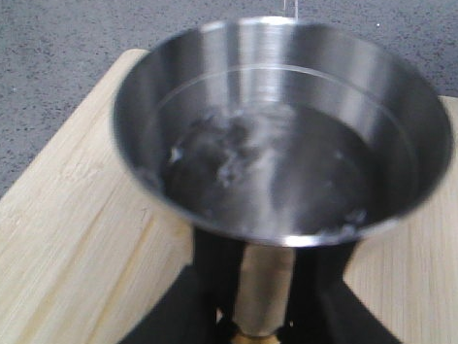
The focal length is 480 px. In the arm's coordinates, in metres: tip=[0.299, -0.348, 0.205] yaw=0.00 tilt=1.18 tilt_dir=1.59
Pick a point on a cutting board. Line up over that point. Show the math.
Cutting board: pixel (75, 256)
Where the gripper would land: (258, 280)
Offset right in the image ≈ -0.078 m
Offset up in the image ≈ 0.054 m
Image right, in the arm's axes = (cos(yaw), sin(yaw)) = (cos(0.00), sin(0.00)) = (1.000, 0.000)
Image up, in the arm's axes = (-sin(yaw), cos(yaw)) = (0.000, 1.000)
Move = offset right × image right + offset up × image up = -0.078 × (1.000, 0.000) + 0.054 × (0.000, 1.000) = (-0.078, 0.054) m
Target = tip + move = (0.299, -0.348) + (-0.078, 0.054) = (0.221, -0.294) m
Length of the move = √((-0.078)² + 0.054²) = 0.095 m
Lined up to begin with (within 0.02 m)? 0.095 ≥ 0.02, so no
